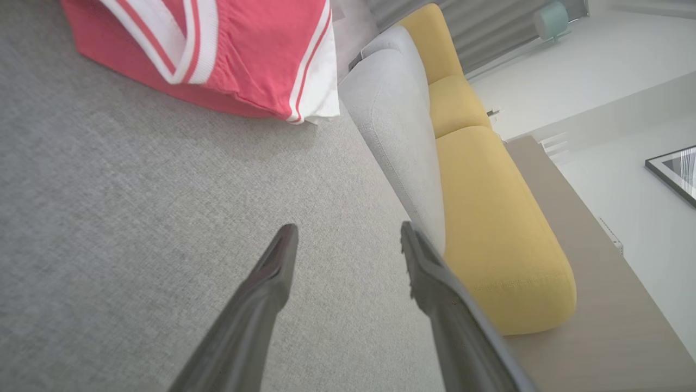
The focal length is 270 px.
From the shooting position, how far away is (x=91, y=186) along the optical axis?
4.46 inches

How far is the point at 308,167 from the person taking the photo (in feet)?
0.814

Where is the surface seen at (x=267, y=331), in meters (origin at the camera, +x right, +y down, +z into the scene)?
(-0.023, 0.034, 0.074)

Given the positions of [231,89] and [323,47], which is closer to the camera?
[231,89]

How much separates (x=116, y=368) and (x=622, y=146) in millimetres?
2367

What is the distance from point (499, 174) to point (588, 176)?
89.2cm

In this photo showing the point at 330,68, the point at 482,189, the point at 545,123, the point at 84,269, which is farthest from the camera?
the point at 545,123

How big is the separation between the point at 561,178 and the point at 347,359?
63.56 inches

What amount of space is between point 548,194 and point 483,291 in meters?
0.838

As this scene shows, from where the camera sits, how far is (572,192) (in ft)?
4.129

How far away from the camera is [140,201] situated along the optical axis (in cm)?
12.8

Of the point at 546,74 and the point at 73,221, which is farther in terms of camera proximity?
the point at 546,74

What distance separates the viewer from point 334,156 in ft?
0.985

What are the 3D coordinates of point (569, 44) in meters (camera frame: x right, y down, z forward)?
(2.151, -1.597, 2.472)

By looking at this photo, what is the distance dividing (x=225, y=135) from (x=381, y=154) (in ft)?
1.712

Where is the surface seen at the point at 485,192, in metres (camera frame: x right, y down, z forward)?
(0.570, -0.065, 1.099)

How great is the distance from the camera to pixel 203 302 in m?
0.140

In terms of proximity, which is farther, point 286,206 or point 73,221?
point 286,206

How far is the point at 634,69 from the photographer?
1.688 meters

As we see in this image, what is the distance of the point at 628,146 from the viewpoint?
5.084 ft

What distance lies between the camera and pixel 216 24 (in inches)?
5.32

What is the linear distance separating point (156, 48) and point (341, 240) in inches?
7.57

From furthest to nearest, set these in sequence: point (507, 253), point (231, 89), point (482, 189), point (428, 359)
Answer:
point (482, 189) > point (507, 253) > point (428, 359) > point (231, 89)
